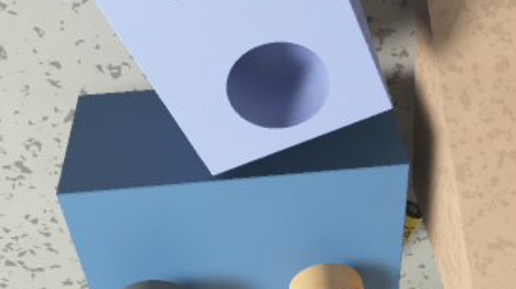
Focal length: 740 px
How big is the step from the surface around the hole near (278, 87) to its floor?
32 millimetres
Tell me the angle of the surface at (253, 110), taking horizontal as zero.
90 deg
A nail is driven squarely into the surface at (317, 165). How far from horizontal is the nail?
2 deg
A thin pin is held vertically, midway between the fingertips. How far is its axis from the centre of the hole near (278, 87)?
39 millimetres
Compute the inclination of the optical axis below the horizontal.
51 deg
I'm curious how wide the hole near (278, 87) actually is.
36 millimetres
